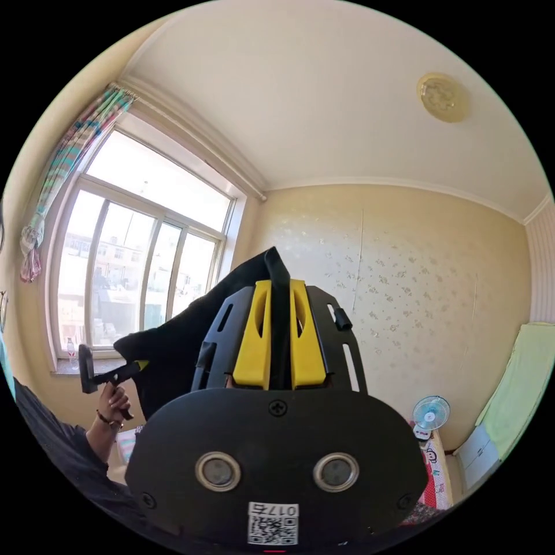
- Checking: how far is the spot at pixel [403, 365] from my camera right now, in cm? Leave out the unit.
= 120
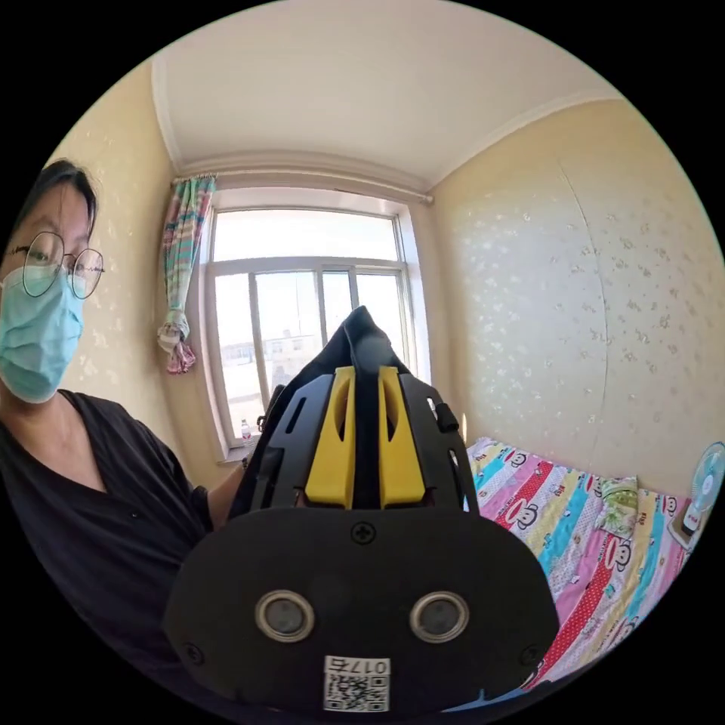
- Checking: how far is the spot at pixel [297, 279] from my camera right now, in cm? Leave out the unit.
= 164
